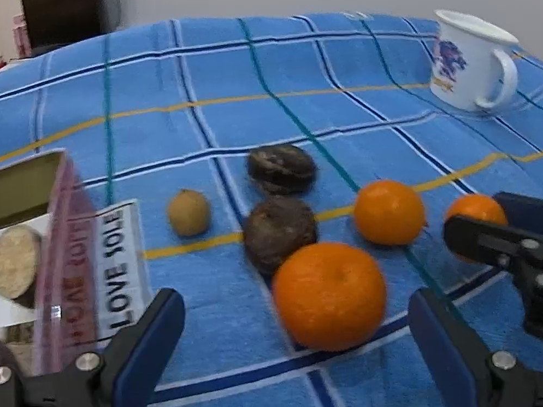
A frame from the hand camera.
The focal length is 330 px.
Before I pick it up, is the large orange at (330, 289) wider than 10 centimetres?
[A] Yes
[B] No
B
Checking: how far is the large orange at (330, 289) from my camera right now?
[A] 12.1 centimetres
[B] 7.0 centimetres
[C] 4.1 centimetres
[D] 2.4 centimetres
A
